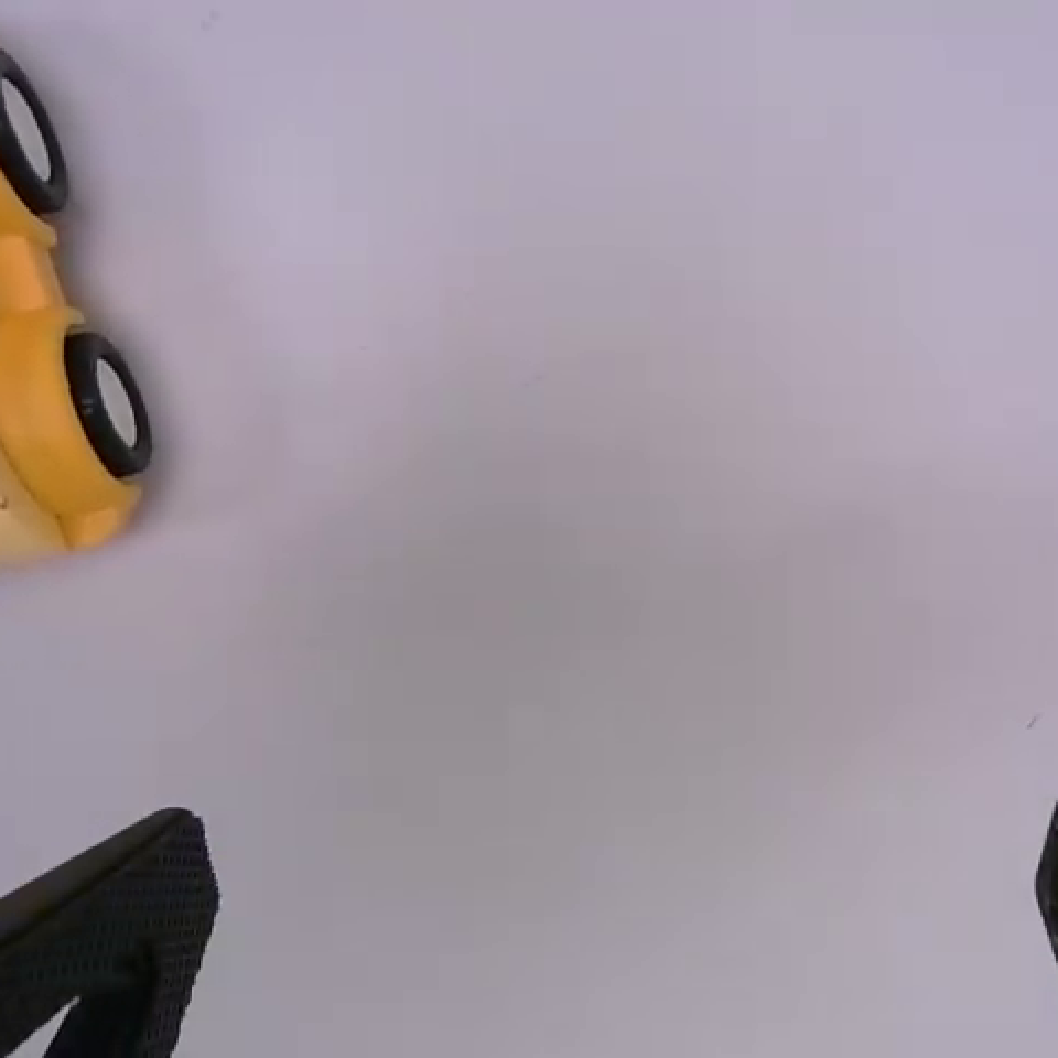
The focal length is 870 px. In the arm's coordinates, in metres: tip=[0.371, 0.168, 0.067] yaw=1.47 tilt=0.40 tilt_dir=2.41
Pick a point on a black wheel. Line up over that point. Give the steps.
Black wheel: pixel (109, 402)
Spot straight below the gripper: (513, 637)
Gap right in the picture ≈ -0.073 m
Gap up in the picture ≈ 0.053 m
Picture right, in the arm's axes = (cos(yaw), sin(yaw)) = (cos(1.47), sin(1.47)) = (0.101, 0.995)
Picture up, in the arm's axes = (-sin(yaw), cos(yaw)) = (-0.995, 0.101)
Move = gap right * picture right + gap up * picture up = -0.073 * (0.101, 0.995) + 0.053 * (-0.995, 0.101) = (-0.060, -0.067) m
New position = tip + move = (0.371, 0.168) + (-0.060, -0.067) = (0.311, 0.101) m
Distance to move = sqrt((-0.060)^2 + (-0.067)^2) = 0.090 m
Lined up before moving (within 0.02 m)? 0.090 >= 0.02, so no
